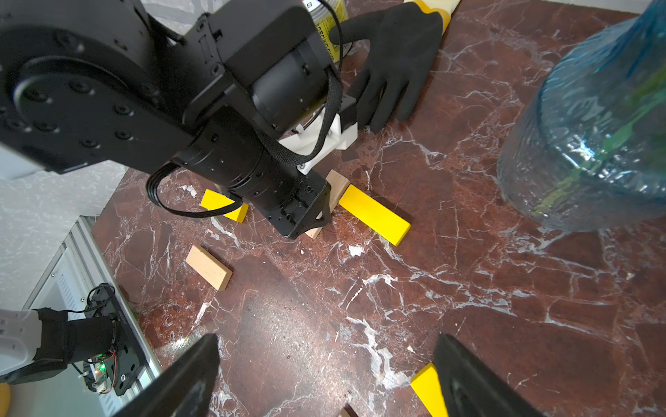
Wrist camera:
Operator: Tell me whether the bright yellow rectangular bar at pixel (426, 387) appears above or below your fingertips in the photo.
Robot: below
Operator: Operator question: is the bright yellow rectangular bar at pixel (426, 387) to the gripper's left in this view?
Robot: nope
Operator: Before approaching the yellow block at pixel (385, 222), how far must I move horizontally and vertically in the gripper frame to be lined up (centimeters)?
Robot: right by 7.0 cm and down by 5.3 cm
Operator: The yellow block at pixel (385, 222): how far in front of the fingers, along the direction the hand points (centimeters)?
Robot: 18.7 cm
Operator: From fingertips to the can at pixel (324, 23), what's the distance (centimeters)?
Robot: 37.2 cm
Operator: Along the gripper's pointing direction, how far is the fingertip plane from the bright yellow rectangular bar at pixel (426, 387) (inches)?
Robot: 2.9 in
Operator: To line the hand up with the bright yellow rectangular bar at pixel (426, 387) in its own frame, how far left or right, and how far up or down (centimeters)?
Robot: right by 10.0 cm and down by 16.7 cm
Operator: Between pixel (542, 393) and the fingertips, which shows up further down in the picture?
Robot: pixel (542, 393)
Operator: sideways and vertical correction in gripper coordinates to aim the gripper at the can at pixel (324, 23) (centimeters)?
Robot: left by 0.5 cm and up by 15.8 cm
